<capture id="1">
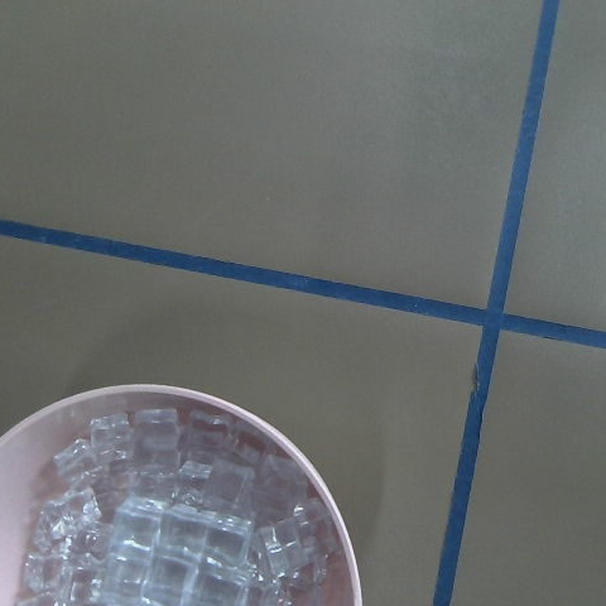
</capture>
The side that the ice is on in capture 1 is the left.
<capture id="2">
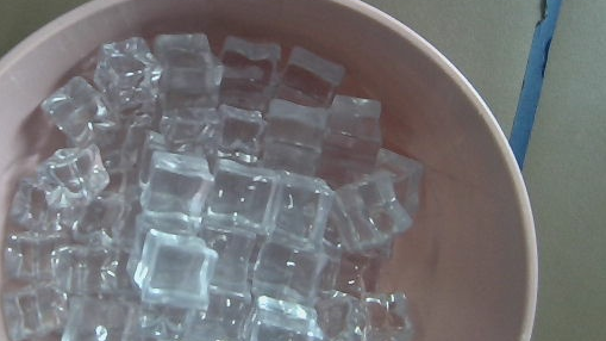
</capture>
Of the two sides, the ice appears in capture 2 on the left.
